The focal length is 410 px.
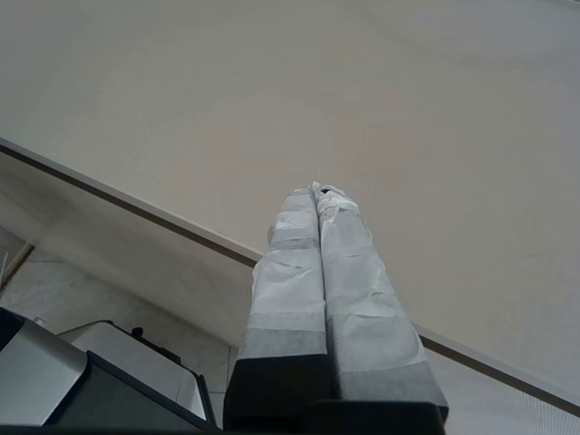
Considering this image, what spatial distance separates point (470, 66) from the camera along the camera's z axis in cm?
26.4

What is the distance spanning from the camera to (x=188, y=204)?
0.224 metres

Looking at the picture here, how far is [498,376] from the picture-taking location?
192mm

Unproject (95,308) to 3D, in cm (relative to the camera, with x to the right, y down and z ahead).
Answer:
(-51.5, 24.0, 105.7)

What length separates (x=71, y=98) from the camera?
253mm

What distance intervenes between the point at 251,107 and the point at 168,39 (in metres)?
0.083

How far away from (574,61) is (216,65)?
0.234 meters

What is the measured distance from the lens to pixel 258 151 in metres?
0.238

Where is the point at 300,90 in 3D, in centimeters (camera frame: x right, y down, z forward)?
(0.7, -8.0, 25.6)

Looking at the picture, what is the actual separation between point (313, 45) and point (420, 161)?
10.8cm

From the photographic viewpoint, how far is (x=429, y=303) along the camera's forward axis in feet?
0.660

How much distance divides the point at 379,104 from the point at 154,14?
0.171m

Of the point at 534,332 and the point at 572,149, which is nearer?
the point at 534,332

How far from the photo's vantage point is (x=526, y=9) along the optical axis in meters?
0.283

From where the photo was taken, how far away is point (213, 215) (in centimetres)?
22.1

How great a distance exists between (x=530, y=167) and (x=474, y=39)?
10.0 centimetres

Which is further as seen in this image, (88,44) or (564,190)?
(88,44)

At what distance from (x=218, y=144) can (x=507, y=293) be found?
0.575 feet

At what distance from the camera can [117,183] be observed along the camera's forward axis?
0.751ft

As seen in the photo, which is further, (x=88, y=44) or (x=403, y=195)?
(x=88, y=44)

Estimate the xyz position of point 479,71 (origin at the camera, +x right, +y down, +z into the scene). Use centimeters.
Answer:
(12.3, -9.4, 26.2)
